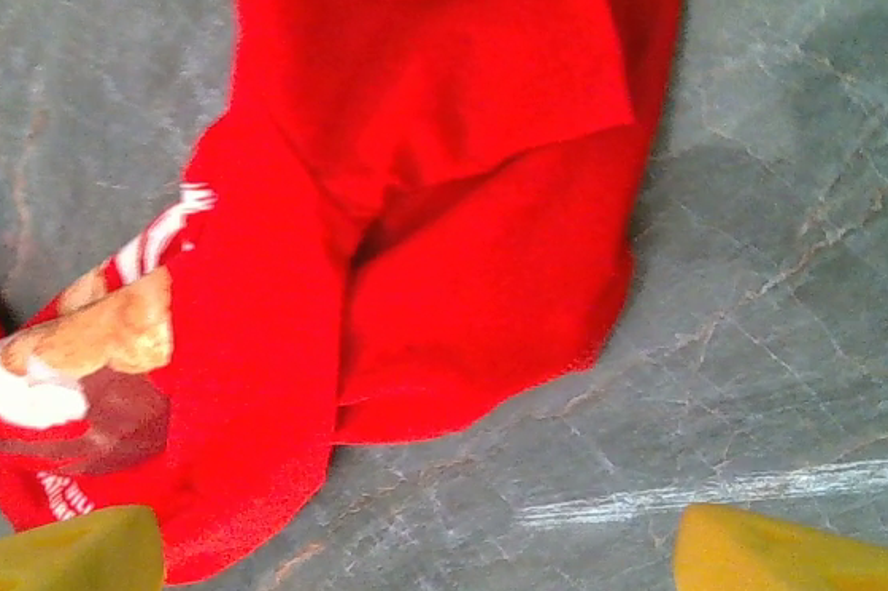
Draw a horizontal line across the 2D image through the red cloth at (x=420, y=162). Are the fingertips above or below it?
Below.
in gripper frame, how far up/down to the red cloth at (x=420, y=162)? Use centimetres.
Up 2.8 cm.
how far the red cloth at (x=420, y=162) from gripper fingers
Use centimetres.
11.8 cm.
